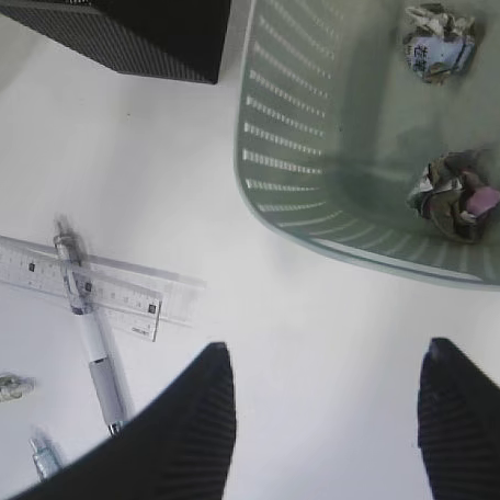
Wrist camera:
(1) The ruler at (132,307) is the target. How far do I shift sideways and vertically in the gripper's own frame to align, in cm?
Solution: 11.6 left / 10.5 down
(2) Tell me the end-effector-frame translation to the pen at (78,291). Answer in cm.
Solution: 15.1 left / 9.6 down / 20.4 forward
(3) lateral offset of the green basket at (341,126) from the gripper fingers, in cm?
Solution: 1.5 right
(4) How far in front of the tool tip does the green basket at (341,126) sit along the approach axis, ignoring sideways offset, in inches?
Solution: 7.9
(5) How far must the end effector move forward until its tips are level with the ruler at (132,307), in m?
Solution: 0.197
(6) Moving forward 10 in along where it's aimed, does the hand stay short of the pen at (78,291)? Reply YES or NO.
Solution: NO
